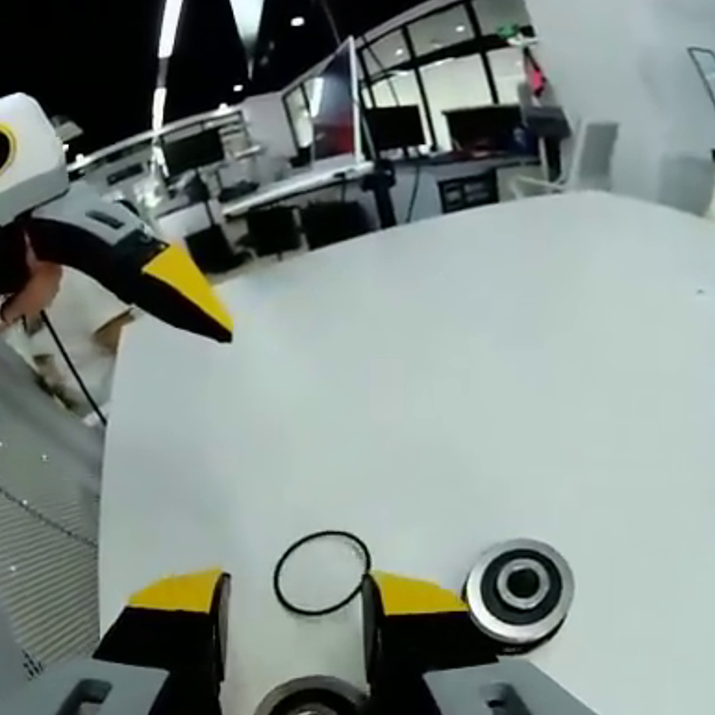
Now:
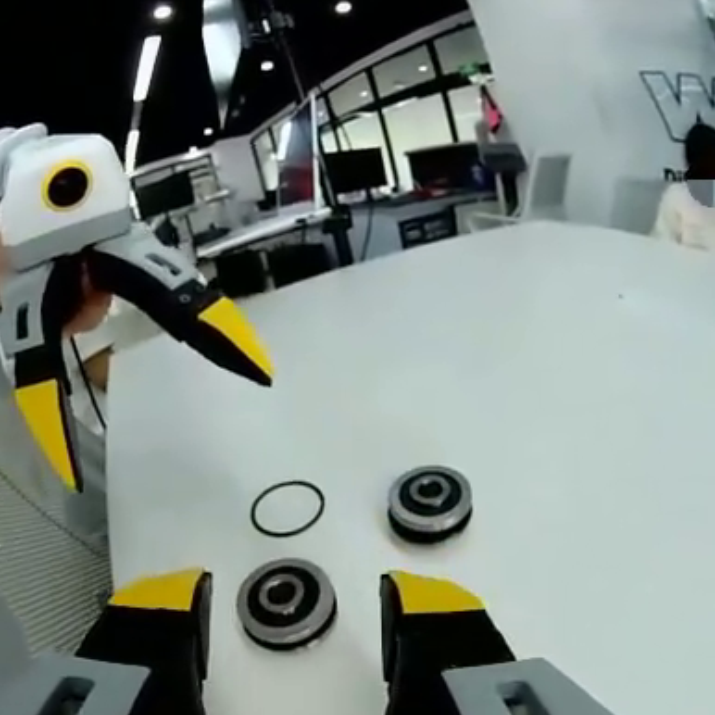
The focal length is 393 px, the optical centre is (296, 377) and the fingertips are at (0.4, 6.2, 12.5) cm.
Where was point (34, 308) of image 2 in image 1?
out of view
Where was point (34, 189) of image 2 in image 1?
out of view
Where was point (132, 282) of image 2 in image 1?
[75, 245]
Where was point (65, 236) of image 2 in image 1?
out of view
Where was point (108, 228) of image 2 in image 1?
[40, 192]
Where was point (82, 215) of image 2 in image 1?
[9, 182]
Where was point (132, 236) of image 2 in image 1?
[70, 196]
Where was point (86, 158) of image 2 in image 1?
[6, 119]
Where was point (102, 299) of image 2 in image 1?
[50, 271]
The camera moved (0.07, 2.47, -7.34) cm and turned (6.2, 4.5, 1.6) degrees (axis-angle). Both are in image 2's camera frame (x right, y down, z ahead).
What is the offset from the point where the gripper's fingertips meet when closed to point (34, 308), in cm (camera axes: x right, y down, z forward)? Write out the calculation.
In image 1: out of view, so can't triangulate
Estimated depth ≈ 16.0 cm
Right of the camera ≈ -12.9 cm
Down from the camera ≈ -3.4 cm
From the fingertips = (right, down, depth) − fingertips = (-12.9, -3.4, 16.0) − (0.4, 6.2, 12.5) = (-13.3, -9.6, 3.5) cm
If I closed now, would that point be between the fingertips? no
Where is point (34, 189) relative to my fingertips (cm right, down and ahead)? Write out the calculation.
In image 1: out of view, so can't triangulate
Estimated depth ≈ 14.6 cm
Right of the camera ≈ -13.0 cm
Down from the camera ≈ -9.3 cm
From the fingertips = (right, down, depth) − fingertips = (-13.0, -9.3, 14.6) − (0.4, 6.2, 12.5) = (-13.4, -15.5, 2.1) cm
If I closed now, would that point be between the fingertips? no
